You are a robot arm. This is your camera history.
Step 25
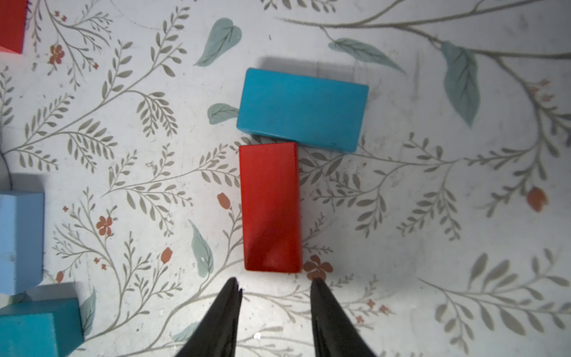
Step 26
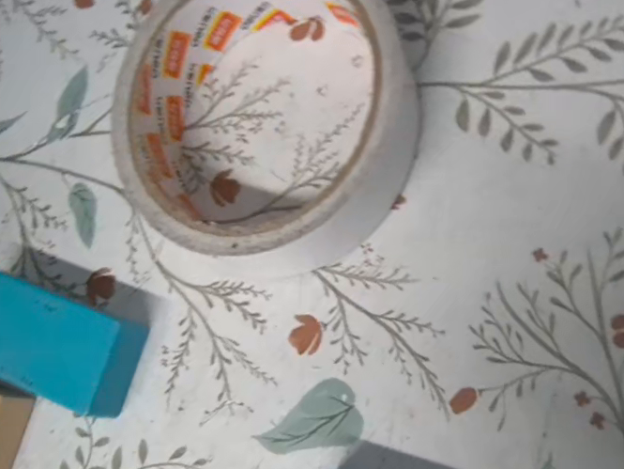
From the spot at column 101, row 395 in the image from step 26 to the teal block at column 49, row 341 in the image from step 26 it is 1.0 in.
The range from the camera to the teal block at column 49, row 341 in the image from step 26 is 8.5 in.
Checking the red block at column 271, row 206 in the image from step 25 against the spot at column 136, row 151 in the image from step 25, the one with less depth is the red block at column 271, row 206 in the image from step 25.
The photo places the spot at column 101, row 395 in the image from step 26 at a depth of 8.2 in.
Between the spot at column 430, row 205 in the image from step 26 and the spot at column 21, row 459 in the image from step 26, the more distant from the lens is the spot at column 21, row 459 in the image from step 26.
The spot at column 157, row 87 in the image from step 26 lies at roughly 8.9 in from the camera.
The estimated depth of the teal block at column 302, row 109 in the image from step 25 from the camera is 3.8 in.
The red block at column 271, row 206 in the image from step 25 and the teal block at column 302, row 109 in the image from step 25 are 1.8 in apart.
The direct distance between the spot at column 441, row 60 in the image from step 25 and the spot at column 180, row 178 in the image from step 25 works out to 6.1 in.
